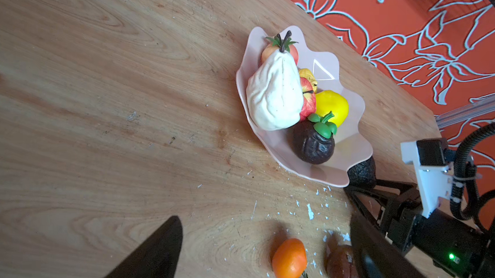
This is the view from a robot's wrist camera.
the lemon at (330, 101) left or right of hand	Right
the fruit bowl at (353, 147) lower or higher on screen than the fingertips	Higher
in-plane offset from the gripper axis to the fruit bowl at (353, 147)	Right by 14.7 centimetres, down by 9.7 centimetres
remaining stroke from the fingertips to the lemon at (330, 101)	21.9 centimetres
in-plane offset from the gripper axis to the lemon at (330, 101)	Right by 10.5 centimetres, down by 2.9 centimetres
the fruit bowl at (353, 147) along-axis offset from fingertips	19.7 centimetres
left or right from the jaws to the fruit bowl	Right
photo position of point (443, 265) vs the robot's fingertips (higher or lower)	Lower
